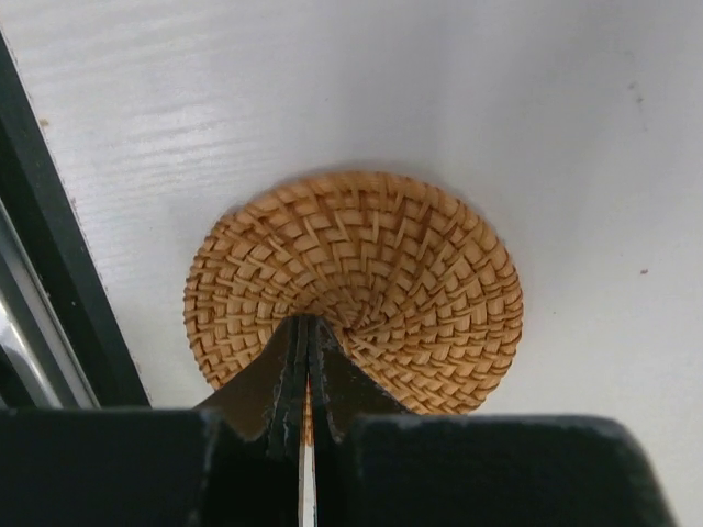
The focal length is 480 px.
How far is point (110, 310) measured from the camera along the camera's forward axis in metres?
0.156

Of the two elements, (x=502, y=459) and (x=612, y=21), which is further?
(x=612, y=21)

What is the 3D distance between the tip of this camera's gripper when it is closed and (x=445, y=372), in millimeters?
49

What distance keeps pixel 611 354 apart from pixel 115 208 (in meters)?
0.165

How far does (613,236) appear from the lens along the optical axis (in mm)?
144

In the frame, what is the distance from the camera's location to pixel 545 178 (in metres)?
0.135

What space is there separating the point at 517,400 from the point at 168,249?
13.0 cm

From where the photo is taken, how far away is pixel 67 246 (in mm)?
147

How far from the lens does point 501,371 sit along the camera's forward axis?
0.162 meters

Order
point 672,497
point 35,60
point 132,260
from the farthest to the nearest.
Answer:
1. point 672,497
2. point 132,260
3. point 35,60

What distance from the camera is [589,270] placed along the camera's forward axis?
0.149 m

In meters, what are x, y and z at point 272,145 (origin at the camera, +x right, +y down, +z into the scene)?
(-0.021, -0.032, 0.127)

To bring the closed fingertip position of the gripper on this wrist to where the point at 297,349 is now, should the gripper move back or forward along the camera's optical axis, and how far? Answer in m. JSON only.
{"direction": "back", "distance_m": 0.038}

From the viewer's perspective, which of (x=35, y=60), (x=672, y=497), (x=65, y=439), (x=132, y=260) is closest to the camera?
(x=65, y=439)

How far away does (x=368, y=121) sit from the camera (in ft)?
0.410

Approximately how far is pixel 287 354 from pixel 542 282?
8.6 cm

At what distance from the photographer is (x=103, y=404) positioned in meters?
0.178

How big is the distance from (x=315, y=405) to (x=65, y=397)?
138mm

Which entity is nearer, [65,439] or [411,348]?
[65,439]

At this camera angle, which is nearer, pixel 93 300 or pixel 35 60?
pixel 35 60

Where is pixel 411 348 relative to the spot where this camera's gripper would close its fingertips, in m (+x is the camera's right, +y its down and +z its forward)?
(0.033, 0.007, 0.007)

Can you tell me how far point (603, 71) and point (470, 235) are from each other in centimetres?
5.1

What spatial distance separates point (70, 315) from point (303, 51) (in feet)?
0.394

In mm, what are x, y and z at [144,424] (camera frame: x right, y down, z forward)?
(-15, 11, 32)

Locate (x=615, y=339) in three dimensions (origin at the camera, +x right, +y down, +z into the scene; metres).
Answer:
(0.086, 0.025, 0.162)

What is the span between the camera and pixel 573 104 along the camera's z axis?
0.125m

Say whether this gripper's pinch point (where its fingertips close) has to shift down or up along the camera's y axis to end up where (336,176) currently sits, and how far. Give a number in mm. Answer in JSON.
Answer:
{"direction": "up", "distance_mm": 44}
